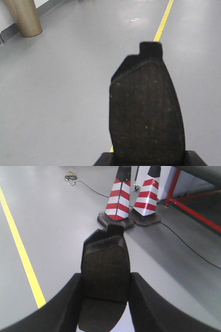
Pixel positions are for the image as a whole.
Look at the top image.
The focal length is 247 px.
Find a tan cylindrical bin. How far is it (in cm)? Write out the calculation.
Location: (22, 16)
Edge pixels: (13, 18), (36, 10)
Size in the image = √((36 - 13)² + (18 - 10)²) = 24 px
True size ≈ 25.8 cm
Depth = focal length × true size / size in the image = 247 × 25.8 / 24 = 265.5 cm
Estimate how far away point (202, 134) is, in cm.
151.0
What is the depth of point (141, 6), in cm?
334.6
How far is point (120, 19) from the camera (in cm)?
304.7
